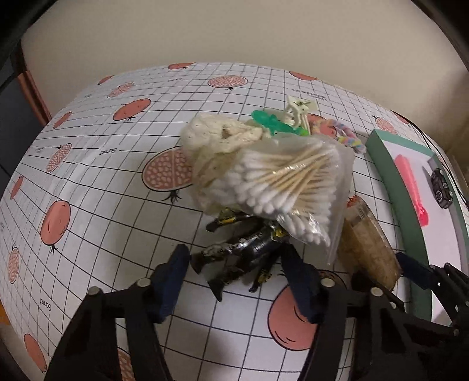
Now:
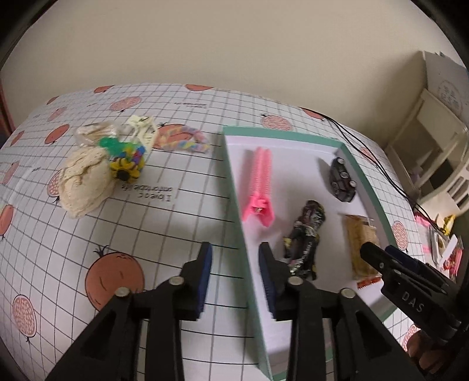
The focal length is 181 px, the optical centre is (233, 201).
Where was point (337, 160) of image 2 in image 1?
[439, 171]
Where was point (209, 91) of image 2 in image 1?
[317, 83]
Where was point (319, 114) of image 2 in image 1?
[405, 119]
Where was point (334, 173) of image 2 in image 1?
[438, 182]
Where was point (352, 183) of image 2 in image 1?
[450, 193]
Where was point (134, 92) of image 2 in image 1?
[232, 71]
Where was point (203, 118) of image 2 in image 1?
[333, 112]
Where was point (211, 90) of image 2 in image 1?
[318, 82]
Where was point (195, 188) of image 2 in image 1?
[367, 191]
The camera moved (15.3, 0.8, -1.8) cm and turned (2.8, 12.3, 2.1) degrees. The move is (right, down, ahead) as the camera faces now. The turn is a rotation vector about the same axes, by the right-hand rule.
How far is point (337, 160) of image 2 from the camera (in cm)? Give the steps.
Match in image 1: (439, 171)
Lens distortion: too large to triangulate
Estimated depth ≈ 23.6 cm
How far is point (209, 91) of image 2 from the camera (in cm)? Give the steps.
Match in image 1: (317, 83)
Lens distortion: too large to triangulate
Estimated depth ≈ 34.9 cm
